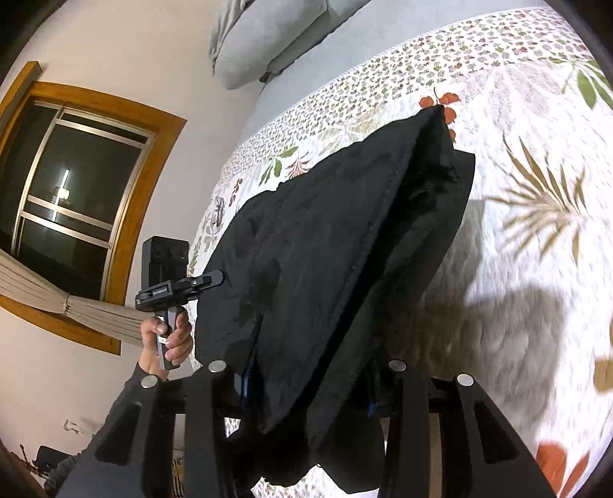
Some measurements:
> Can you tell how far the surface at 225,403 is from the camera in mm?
67 mm
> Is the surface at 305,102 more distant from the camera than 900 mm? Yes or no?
No
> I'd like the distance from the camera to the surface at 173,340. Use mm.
342 mm
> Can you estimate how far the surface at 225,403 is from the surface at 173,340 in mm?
351 mm
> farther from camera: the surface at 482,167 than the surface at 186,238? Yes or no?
No
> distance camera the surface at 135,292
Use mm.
1275 mm
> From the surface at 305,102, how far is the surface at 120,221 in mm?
1427 mm
